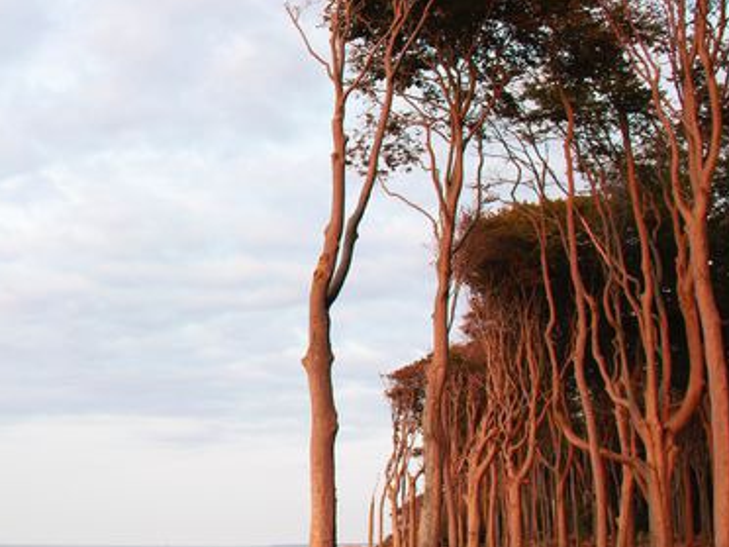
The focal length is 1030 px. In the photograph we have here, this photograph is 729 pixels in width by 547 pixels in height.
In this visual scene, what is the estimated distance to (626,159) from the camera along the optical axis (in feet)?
98.3

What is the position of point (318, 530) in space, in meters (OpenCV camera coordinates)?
(-0.87, 4.80, 19.40)

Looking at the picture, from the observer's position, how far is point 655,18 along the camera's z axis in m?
25.2

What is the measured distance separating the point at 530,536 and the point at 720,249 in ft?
158

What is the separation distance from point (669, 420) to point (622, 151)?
815 cm

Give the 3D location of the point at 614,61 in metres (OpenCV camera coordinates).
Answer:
(6.71, -5.72, 28.36)

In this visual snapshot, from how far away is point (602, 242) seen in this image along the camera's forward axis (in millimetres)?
33380

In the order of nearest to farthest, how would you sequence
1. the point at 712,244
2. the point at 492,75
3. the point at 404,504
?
the point at 492,75, the point at 712,244, the point at 404,504

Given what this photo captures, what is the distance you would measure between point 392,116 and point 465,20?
422 cm

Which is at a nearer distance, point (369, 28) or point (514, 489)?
point (369, 28)

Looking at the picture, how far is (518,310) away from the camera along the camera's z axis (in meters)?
40.5

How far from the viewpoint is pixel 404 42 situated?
2573cm

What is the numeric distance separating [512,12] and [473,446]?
92.5 feet

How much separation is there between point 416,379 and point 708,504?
16638 millimetres

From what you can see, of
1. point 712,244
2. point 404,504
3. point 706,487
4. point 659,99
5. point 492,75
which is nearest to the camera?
point 659,99

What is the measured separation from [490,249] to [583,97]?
9542mm

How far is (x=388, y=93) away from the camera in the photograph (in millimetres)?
23567

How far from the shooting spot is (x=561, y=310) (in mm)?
40327

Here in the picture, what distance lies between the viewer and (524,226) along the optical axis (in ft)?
120

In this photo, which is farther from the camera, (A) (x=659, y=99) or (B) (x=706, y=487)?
(B) (x=706, y=487)

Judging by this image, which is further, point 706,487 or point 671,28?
point 706,487

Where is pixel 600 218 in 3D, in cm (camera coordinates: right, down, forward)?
(717, -169, 3222)

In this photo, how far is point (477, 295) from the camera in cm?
4267
